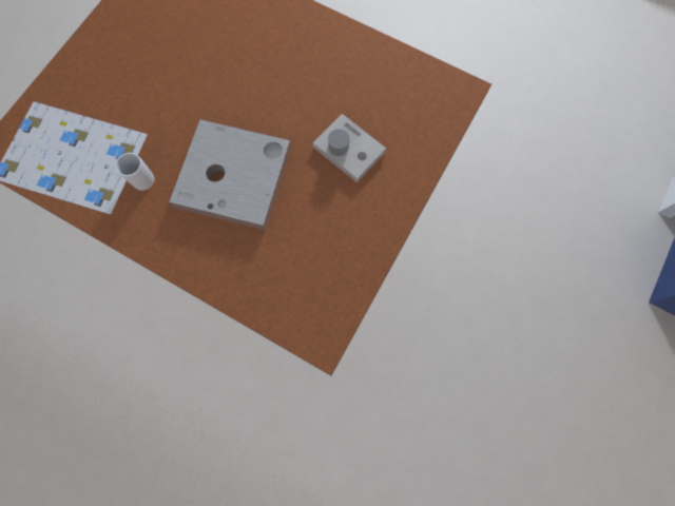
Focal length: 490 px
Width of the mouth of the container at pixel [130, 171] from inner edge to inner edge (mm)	50
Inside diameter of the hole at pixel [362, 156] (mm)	22
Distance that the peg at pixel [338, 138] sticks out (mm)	37
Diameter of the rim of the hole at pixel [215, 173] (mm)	44
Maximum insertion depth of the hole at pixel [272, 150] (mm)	17
